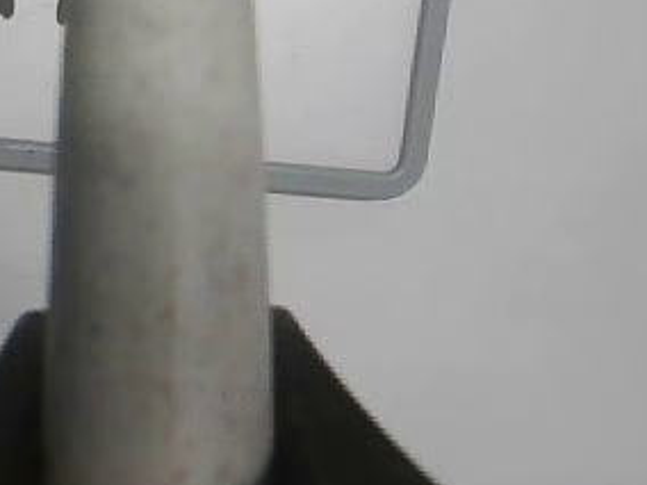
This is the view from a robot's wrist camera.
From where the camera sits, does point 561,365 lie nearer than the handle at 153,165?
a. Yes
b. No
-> b
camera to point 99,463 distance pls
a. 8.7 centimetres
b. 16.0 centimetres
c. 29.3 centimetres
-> a
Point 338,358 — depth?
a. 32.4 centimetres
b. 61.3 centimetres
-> a
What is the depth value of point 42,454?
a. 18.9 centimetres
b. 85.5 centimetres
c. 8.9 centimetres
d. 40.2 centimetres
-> c
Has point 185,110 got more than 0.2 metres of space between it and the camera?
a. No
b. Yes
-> a
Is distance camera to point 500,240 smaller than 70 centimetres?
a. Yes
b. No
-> a
